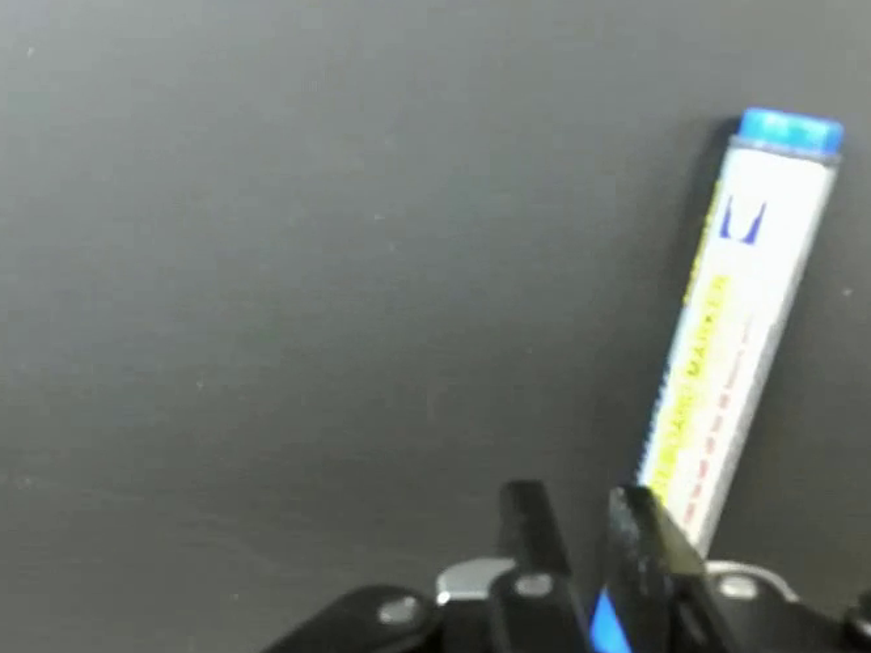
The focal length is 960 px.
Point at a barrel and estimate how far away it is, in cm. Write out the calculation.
Position in the image: (740, 318)
Edges: (679, 312), (780, 341)
Apparent span = √((780 - 679)² + (341 - 312)²) = 105 px
True span ≈ 1.9 cm
Distance from the camera = focal length × true span / apparent span = 960 × 1.9 / 105 = 17.4 cm
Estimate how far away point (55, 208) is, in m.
0.197
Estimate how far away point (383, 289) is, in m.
0.196
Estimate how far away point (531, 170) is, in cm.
18.5
